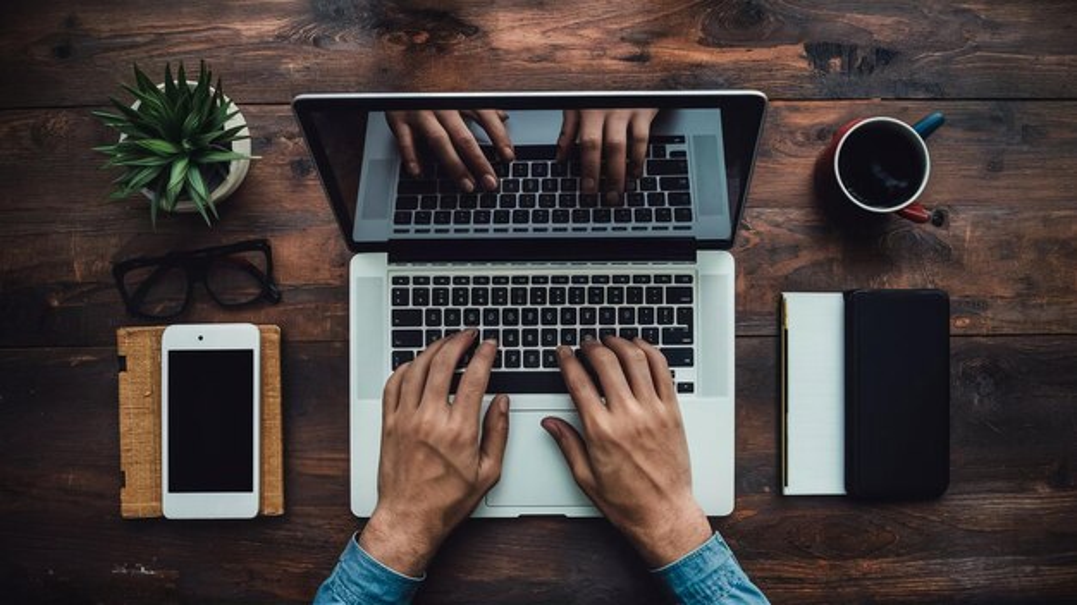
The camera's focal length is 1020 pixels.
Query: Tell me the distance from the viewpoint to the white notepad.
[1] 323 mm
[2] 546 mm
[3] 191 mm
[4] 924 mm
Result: [4]
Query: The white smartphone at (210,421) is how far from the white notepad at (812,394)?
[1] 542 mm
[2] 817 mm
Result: [1]
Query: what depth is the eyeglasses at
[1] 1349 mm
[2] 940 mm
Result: [2]
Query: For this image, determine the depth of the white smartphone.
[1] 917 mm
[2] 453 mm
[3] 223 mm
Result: [1]
